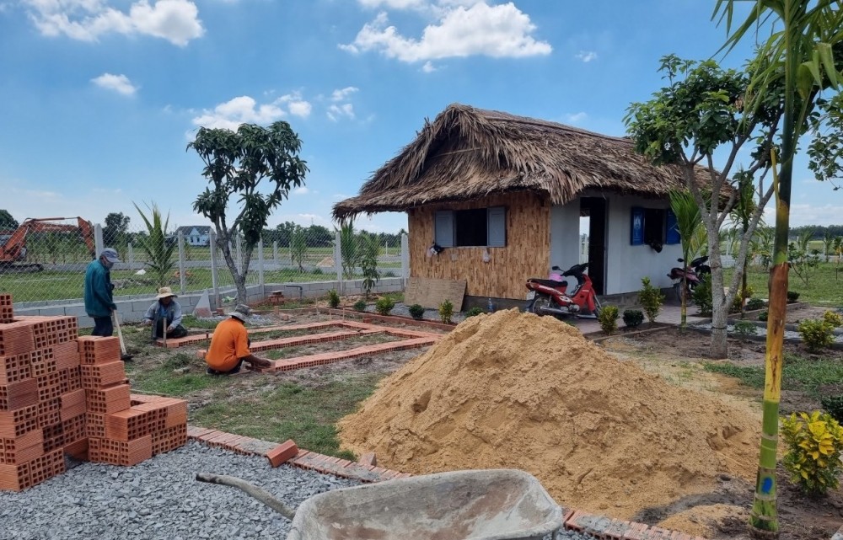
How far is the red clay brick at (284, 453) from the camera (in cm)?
384.6
